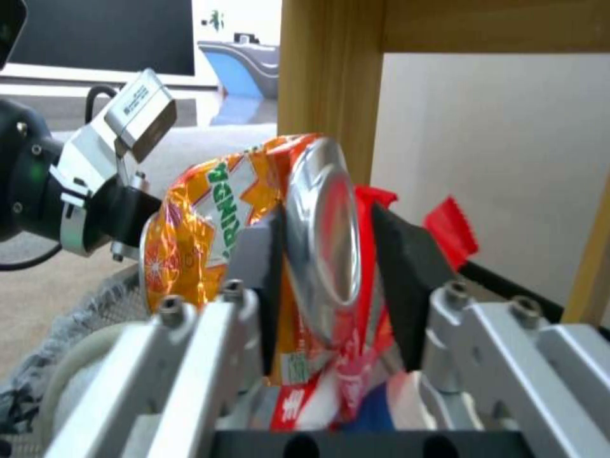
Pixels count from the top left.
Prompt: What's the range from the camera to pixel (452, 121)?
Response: 1138 mm.

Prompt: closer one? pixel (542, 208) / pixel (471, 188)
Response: Pixel (542, 208).

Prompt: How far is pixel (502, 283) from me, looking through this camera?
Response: 1054 mm.

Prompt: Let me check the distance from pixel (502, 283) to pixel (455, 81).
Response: 564 mm.

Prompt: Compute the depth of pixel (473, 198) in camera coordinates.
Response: 1110 mm.

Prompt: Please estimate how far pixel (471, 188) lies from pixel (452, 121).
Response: 199 mm.

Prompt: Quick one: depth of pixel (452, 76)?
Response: 1118 mm.

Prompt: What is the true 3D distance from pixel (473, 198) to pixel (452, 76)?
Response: 346 mm.

